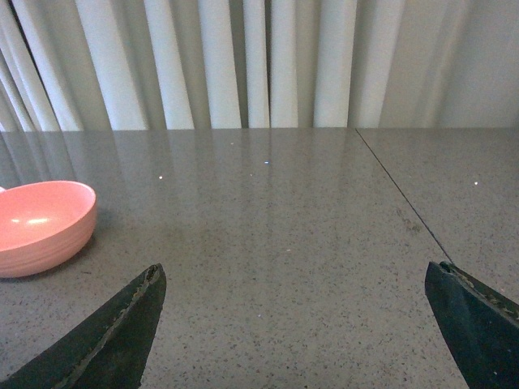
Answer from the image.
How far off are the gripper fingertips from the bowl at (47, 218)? Approximately 39.3 centimetres.
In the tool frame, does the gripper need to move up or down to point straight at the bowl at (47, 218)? Down.
